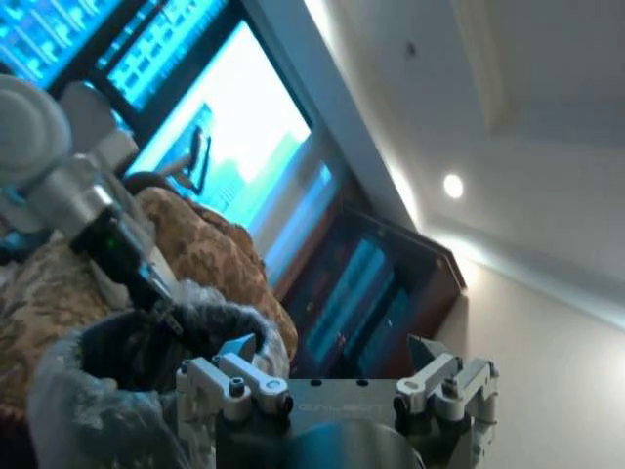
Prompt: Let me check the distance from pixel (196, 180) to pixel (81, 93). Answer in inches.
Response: 46.3 inches

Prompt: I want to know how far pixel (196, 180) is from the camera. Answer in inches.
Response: 89.0 inches

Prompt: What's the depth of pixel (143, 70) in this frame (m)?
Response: 2.751 metres

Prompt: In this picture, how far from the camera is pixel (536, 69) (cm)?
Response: 195.9 centimetres

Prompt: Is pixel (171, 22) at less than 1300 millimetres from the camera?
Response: No

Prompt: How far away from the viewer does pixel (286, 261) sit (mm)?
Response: 3771 millimetres

